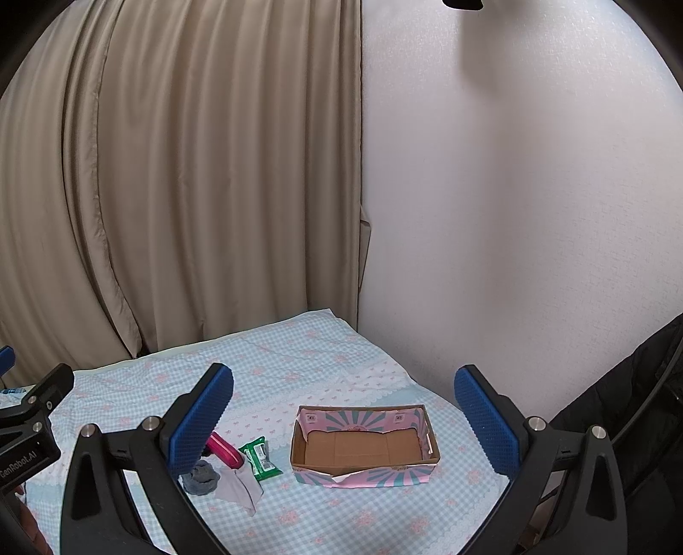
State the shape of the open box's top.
Roughly rectangular
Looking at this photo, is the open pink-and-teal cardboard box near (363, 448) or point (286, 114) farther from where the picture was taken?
Point (286, 114).
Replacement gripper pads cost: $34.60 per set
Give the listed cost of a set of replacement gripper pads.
$34.60
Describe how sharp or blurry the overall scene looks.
Mostly sharp and in focus
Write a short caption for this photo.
A gripper reaches over a bed holding an open cardboard box and a few small items.
